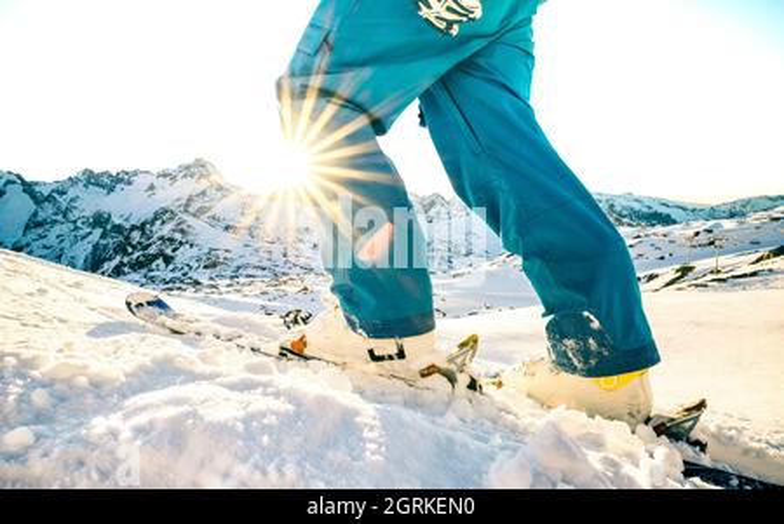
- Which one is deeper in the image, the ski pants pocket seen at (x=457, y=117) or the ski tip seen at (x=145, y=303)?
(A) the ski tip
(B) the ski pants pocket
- (A) the ski tip
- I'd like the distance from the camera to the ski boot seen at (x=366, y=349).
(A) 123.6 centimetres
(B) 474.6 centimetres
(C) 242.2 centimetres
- (A) 123.6 centimetres
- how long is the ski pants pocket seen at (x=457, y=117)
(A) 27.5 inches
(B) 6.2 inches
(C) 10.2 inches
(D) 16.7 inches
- (B) 6.2 inches
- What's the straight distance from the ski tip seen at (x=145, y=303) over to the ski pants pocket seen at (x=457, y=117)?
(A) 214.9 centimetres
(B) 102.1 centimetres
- (B) 102.1 centimetres
